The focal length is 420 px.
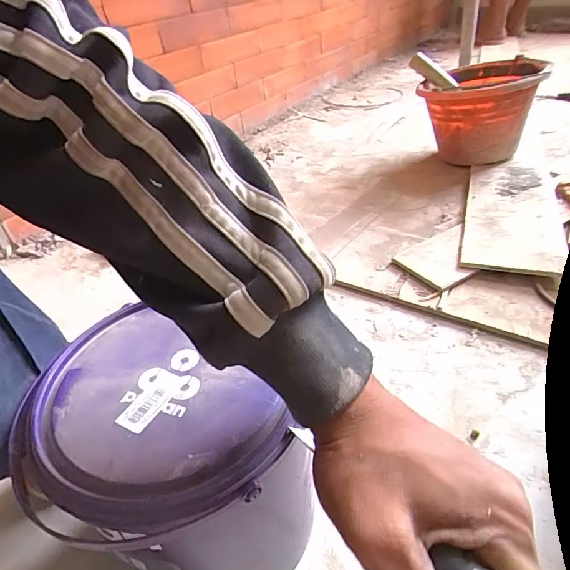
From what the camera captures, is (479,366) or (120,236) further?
(479,366)

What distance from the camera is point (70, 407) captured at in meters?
0.26

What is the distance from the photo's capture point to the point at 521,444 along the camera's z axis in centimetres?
41.5

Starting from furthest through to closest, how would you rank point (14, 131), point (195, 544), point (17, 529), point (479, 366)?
point (479, 366), point (17, 529), point (195, 544), point (14, 131)

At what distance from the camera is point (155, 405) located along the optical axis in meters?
0.26

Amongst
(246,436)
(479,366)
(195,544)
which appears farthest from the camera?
(479,366)

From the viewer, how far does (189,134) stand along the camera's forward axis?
0.18m

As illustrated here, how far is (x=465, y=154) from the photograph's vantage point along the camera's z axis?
2.956 ft

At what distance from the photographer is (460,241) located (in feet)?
2.22

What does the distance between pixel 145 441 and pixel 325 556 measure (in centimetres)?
20.7

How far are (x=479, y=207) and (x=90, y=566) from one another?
0.75m

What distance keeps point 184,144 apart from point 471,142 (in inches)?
33.84

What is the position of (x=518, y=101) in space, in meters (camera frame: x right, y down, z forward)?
(0.448, -0.351, 0.797)

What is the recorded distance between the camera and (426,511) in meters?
0.15

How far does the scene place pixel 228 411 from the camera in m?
0.25

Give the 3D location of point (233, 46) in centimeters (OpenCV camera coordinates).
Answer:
(-14.8, -68.4, 119.1)

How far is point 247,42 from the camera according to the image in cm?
120.1

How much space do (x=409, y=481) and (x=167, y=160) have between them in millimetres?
159

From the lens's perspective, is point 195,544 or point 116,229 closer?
point 116,229

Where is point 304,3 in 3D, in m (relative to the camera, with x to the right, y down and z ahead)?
(0.067, -0.963, 1.420)

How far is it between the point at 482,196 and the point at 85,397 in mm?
754

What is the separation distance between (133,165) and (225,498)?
16.9 cm

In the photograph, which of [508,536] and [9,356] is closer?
[508,536]
